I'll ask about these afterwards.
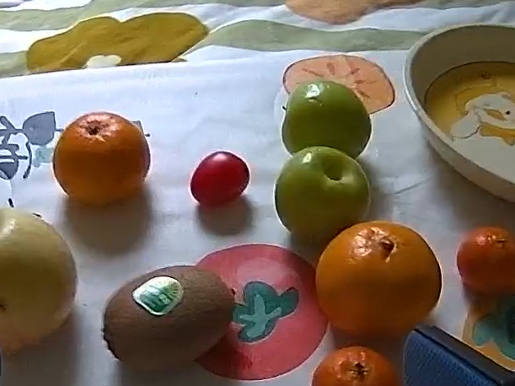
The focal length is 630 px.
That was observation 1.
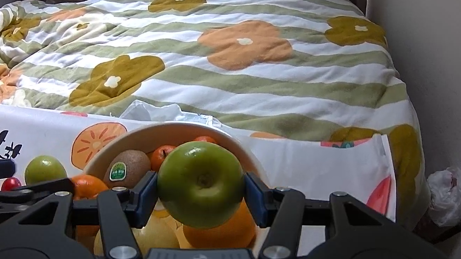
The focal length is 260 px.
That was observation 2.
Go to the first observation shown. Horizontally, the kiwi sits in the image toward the left.
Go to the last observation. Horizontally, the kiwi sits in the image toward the left.
